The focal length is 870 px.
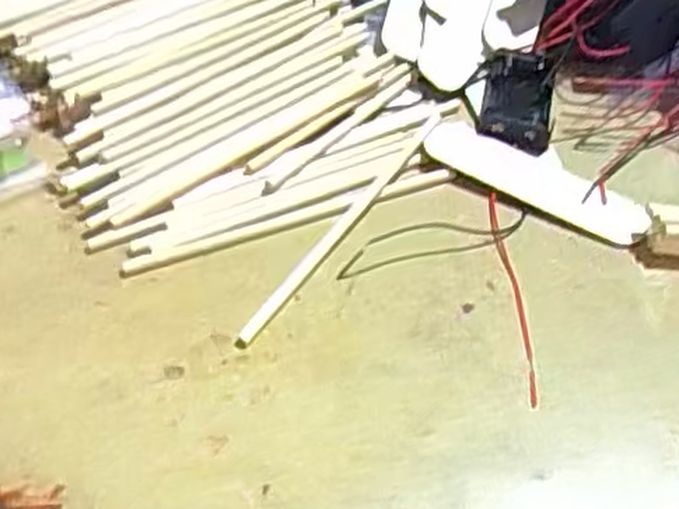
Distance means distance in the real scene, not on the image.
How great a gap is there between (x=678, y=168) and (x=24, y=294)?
0.291 meters

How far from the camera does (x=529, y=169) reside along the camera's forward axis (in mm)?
390

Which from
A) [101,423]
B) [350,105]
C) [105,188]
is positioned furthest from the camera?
[350,105]

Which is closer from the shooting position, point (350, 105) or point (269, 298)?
point (269, 298)

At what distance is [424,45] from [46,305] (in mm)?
217

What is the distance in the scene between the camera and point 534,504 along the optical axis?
0.282 metres

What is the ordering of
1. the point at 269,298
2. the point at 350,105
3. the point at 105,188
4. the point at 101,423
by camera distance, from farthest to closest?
the point at 350,105, the point at 105,188, the point at 269,298, the point at 101,423

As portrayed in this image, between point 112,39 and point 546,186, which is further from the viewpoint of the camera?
point 112,39

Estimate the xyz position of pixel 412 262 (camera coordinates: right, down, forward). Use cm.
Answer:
(3.0, 0.3, 35.5)

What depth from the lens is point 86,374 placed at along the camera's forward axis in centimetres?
31.6

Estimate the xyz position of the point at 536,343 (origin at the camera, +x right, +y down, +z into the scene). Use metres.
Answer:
(0.075, 0.034, 0.328)

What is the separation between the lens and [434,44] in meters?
0.431

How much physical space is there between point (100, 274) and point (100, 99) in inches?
3.56

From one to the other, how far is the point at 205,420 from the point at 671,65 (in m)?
0.287

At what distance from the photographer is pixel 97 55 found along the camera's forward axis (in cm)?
41.4

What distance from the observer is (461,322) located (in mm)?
334

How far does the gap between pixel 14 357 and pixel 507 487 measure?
0.182 metres

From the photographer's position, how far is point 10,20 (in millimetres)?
433

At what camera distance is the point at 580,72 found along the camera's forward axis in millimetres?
429

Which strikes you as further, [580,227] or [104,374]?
[580,227]

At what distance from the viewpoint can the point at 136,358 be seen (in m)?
0.322

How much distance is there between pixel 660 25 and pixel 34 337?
12.47 inches

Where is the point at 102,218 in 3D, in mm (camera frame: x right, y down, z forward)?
(-98, -15, 365)
